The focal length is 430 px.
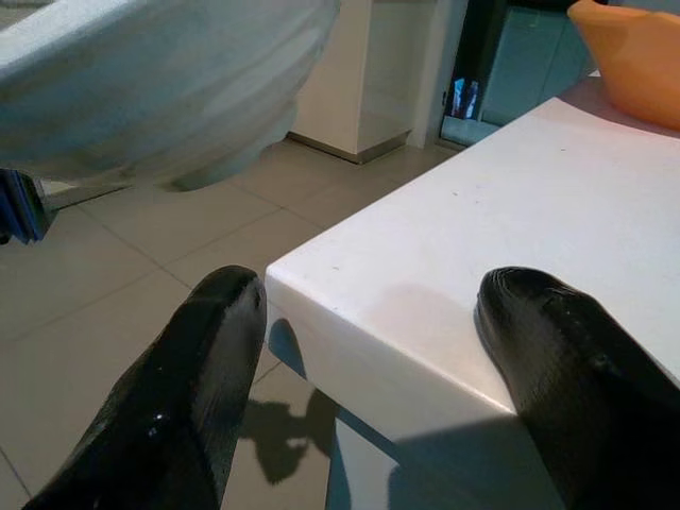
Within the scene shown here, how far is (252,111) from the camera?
0.146m

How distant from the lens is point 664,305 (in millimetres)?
128

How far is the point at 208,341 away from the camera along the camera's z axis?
0.069 meters

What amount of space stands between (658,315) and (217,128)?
0.147m

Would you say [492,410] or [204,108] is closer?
[492,410]

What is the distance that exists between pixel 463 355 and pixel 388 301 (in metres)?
0.027

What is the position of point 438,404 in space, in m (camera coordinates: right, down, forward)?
(0.025, 0.038, 0.105)

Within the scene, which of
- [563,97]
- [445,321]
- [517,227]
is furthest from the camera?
[563,97]

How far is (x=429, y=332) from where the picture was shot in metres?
0.113

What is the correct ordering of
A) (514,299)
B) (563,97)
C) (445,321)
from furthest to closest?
(563,97) → (445,321) → (514,299)

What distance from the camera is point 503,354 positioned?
0.096 meters

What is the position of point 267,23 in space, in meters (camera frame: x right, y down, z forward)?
(-0.020, -0.068, 0.129)

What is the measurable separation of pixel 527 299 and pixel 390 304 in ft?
0.146

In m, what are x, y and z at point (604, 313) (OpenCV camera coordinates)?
(0.046, 0.011, 0.073)

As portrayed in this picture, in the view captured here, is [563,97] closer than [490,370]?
No

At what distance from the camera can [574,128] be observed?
284mm

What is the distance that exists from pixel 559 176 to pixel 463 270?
112mm

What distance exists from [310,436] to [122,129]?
0.901 m

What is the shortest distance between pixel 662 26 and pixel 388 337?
10.01 inches

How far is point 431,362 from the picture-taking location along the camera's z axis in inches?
4.09

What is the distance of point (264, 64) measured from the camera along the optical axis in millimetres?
137

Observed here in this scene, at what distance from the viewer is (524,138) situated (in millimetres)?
262

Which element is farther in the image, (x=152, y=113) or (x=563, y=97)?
(x=563, y=97)
